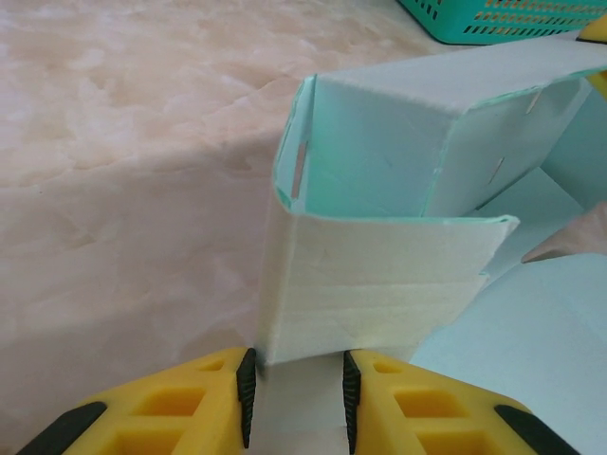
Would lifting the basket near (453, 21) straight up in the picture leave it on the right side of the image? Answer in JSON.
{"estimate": "yes"}

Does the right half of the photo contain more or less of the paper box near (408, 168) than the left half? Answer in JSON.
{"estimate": "more"}

